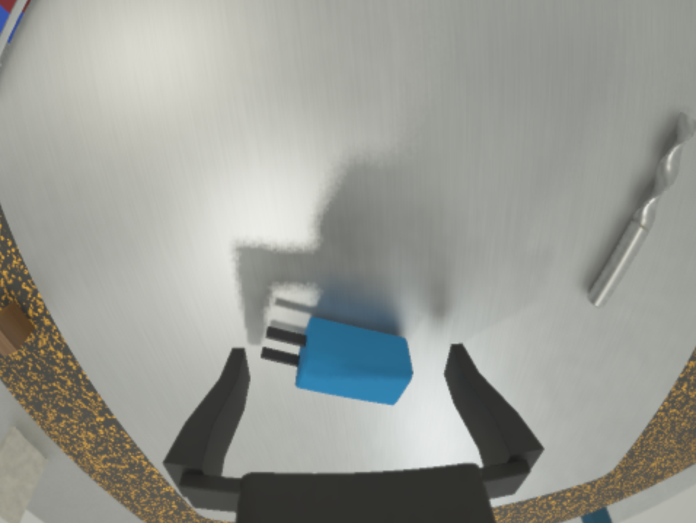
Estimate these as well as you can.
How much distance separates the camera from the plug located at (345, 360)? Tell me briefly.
The distance between the lens and the plug located at (345, 360) is 15.1cm.
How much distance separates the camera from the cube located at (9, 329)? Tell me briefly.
The distance between the lens and the cube located at (9, 329) is 15.7cm.
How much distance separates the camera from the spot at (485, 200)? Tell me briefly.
The distance between the lens and the spot at (485, 200) is 14.2cm.
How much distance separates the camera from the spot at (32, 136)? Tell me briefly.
The distance between the lens and the spot at (32, 136) is 12.0cm.
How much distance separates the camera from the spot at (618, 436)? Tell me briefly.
The distance between the lens and the spot at (618, 436) is 25.2cm.
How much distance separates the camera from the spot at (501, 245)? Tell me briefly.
The distance between the lens and the spot at (501, 245) is 15.3cm.
